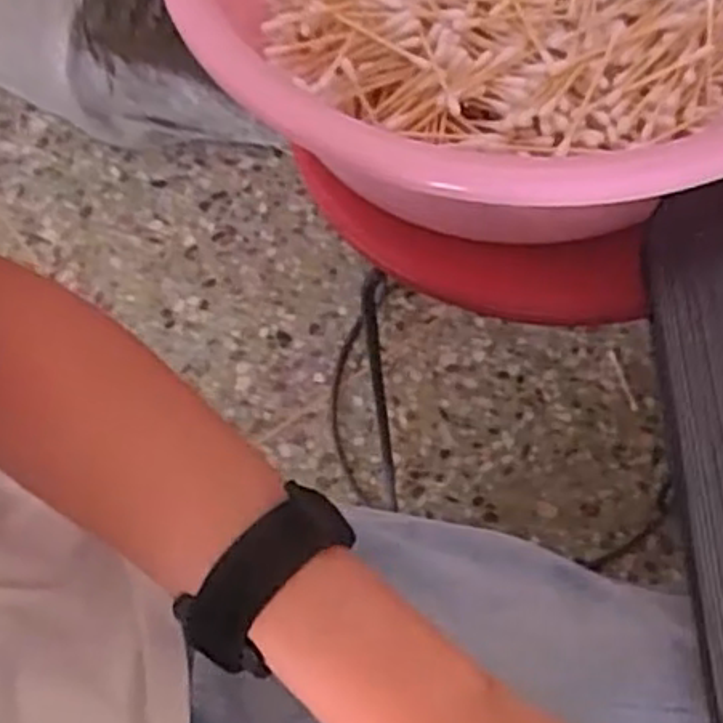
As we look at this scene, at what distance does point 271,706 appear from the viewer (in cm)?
37.2

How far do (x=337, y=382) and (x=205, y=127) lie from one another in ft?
1.063

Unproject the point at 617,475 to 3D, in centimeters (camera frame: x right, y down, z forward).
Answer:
(24.6, 10.9, 86.1)

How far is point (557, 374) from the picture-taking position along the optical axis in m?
0.919

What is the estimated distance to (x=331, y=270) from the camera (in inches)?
39.41

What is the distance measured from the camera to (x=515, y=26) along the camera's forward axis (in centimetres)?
43.2

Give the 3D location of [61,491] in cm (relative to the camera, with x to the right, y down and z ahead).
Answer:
(-10.4, 4.6, 32.8)

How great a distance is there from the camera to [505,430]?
0.896 meters

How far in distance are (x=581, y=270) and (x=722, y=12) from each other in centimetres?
13.6

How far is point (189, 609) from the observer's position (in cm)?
29.9

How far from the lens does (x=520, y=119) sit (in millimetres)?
406

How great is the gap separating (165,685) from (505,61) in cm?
30.5

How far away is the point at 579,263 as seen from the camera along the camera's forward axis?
44.9 centimetres

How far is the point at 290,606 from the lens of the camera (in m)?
0.281

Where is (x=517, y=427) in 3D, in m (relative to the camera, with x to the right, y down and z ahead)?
(0.155, 0.066, 0.897)
